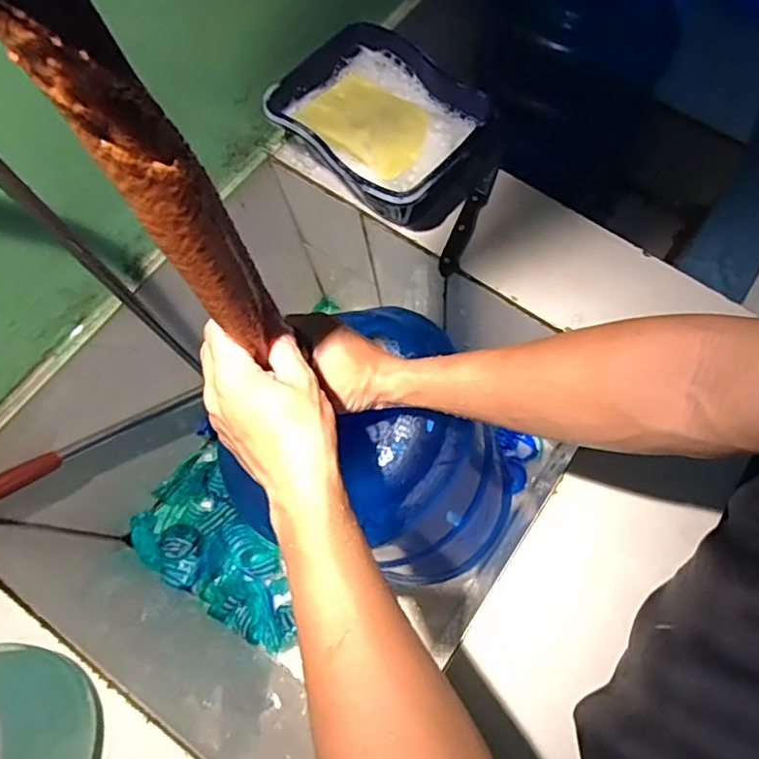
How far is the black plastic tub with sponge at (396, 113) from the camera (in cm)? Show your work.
Endpoints: (310, 54), (471, 197)
Actual span ~ 23.3 cm
Span in pixels = sqrt((471 - 310)**2 + (197 - 54)**2) = 215 px
Focal length ~ 570 px
Distance from the camera = focal length * actual span / span in pixels = 570 * 23.3 / 215 = 61.8 cm
